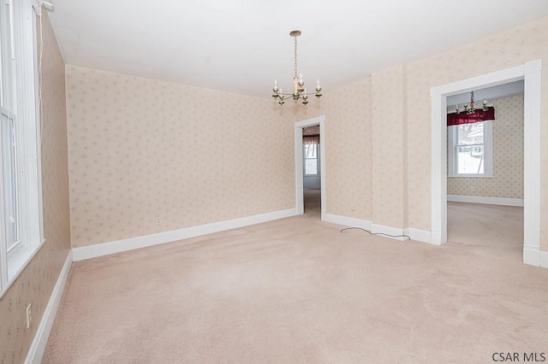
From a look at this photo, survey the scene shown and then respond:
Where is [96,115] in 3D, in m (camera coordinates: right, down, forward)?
(-2.52, -0.94, 3.90)

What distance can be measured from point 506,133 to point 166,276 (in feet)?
28.3

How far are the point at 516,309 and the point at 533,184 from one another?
1662mm

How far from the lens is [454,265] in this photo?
318 centimetres

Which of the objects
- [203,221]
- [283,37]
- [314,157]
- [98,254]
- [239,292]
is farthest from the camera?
[314,157]

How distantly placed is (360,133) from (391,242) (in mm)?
2051

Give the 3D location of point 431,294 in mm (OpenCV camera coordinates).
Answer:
(1429, 1018, 2482)

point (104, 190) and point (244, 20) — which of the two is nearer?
point (244, 20)

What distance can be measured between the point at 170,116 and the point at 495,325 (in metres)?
4.73

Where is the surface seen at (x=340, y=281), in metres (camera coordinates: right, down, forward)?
(0.68, 1.02, 2.80)

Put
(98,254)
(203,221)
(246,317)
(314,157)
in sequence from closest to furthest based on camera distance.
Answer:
(246,317) → (98,254) → (203,221) → (314,157)

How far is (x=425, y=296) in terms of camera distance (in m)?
2.44

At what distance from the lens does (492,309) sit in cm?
219

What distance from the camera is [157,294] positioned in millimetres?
2635

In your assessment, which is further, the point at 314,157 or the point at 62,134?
the point at 314,157

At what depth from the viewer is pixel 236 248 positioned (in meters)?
4.06

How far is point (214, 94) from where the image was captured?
510 centimetres

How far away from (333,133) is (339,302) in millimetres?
3882

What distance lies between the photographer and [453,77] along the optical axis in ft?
12.2

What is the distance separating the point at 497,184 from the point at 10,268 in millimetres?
9507

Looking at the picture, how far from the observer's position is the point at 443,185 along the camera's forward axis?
3.96 m

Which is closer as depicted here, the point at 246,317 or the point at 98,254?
the point at 246,317

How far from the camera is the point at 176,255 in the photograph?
3.82m
